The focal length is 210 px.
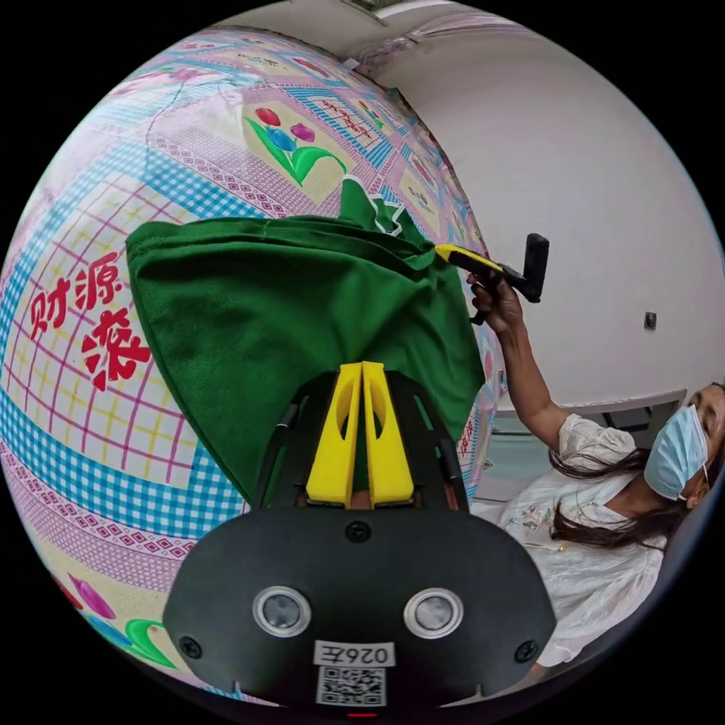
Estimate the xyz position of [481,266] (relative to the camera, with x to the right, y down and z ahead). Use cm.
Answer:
(17.2, -15.0, 26.6)

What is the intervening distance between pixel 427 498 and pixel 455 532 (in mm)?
16

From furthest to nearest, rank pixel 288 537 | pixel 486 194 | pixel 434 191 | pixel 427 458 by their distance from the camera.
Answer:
pixel 486 194
pixel 434 191
pixel 427 458
pixel 288 537

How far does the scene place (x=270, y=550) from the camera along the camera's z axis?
0.04 metres

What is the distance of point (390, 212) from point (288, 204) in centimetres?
18.1

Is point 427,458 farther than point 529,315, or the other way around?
point 529,315

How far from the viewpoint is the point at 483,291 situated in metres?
0.30

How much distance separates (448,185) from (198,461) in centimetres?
124.0

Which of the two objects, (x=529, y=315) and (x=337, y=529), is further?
(x=529, y=315)

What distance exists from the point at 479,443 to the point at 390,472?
605mm

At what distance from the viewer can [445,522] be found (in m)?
0.05

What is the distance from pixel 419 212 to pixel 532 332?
0.95 m

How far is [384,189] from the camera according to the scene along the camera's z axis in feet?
0.93

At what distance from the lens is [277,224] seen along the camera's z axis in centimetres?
13.6

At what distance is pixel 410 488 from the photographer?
0.06 metres

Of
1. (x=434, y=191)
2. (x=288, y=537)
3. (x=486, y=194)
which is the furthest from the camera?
(x=486, y=194)

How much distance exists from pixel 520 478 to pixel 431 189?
8.146 ft

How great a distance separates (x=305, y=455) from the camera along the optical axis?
72mm

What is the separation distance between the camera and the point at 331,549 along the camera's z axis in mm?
41

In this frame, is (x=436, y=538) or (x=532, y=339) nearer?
(x=436, y=538)

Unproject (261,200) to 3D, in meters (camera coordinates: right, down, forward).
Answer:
(-0.086, -0.140, 0.131)

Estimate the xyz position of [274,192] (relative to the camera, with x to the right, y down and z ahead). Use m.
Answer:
(-0.080, -0.156, 0.139)

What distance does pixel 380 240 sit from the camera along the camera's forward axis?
0.22 metres
